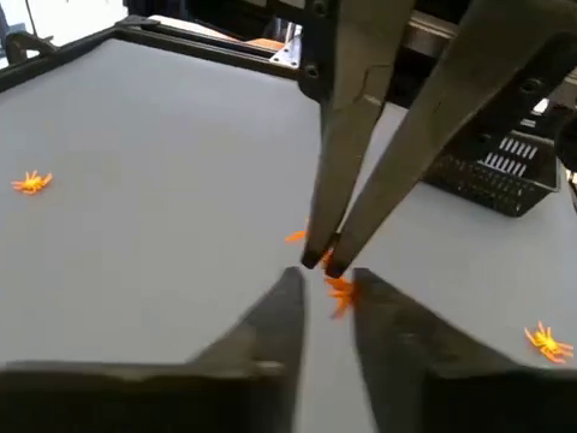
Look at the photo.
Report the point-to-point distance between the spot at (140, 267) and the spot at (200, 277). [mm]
49

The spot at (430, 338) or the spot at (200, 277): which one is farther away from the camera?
spot at (200, 277)

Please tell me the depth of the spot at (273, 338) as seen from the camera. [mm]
65

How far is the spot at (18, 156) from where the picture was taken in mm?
390

